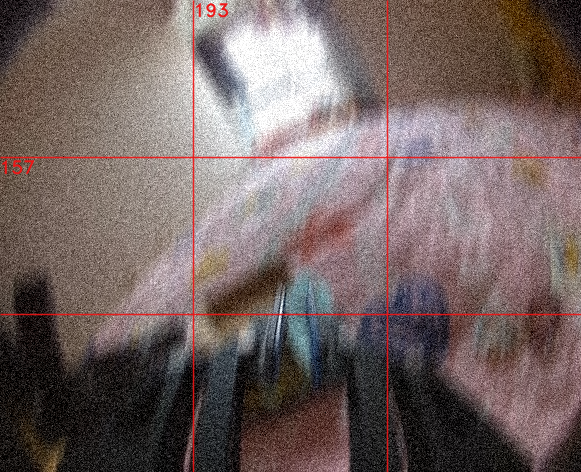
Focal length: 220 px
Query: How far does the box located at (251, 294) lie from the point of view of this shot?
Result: Its depth is about 39 centimeters.
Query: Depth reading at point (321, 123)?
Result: The camera is 189 centimeters from point (321, 123).
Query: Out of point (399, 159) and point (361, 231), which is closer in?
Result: That would be point (361, 231).
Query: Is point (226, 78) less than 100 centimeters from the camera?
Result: no
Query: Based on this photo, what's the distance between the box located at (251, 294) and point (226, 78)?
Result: I'd say 260 centimeters.
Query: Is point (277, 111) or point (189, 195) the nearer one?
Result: Pretty sure it's point (189, 195).
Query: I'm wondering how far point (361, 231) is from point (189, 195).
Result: About 162 centimeters, straight-line.
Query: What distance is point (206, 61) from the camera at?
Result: It's about 176 centimeters away.
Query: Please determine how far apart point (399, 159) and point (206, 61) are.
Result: Best guess: 247 centimeters.
